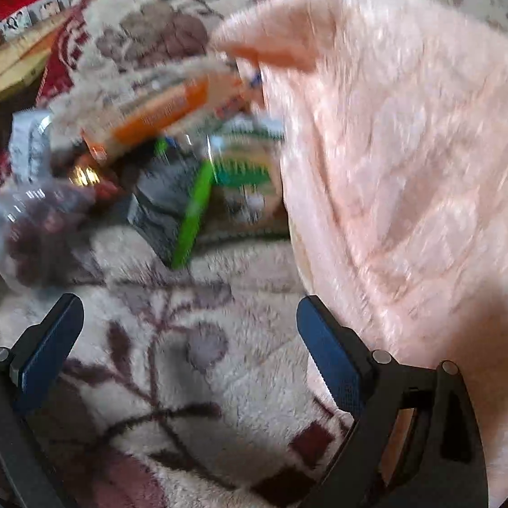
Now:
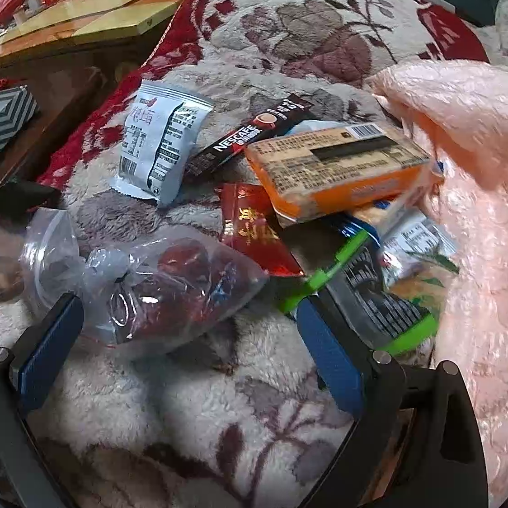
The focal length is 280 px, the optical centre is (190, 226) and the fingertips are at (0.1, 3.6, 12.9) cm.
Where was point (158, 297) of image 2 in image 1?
[18, 229]
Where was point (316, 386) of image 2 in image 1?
[164, 267]
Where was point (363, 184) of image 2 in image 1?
[152, 112]
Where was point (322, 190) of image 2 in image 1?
[116, 128]
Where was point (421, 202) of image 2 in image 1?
[247, 108]
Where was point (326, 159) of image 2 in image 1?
[127, 111]
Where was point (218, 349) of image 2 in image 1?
[86, 265]
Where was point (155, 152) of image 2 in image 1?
[28, 159]
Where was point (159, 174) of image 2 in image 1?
[35, 173]
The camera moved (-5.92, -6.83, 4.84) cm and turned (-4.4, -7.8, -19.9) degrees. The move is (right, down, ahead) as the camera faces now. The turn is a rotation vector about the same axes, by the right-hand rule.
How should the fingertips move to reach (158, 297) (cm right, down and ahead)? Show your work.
In image 1: (18, 229)
Lens distortion: too large to triangulate
Estimated depth ≈ 10.6 cm
Right of the camera = (x - centre x) · depth / focal length = (158 - 190) · 10.6 / 280 = -1.2 cm
Down from the camera = (y - centre y) · depth / focal length = (297 - 226) · 10.6 / 280 = 2.7 cm
Offset = (right, down, depth) - fingertips = (-1.2, 2.7, 10.6) - (0.1, 3.6, 12.9) = (-1.3, -0.9, -2.3) cm
If I closed now, would that point be between the fingertips? maybe
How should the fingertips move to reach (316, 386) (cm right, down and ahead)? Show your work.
In image 1: (164, 267)
Lens distortion: too large to triangulate
Estimated depth ≈ 11.0 cm
Right of the camera ≈ 6.2 cm
Down from the camera ≈ 7.8 cm
Offset = (right, down, depth) - fingertips = (6.2, 7.8, 11.0) - (0.1, 3.6, 12.9) = (6.1, 4.2, -1.9) cm
If I closed now, would that point be between the fingertips? no
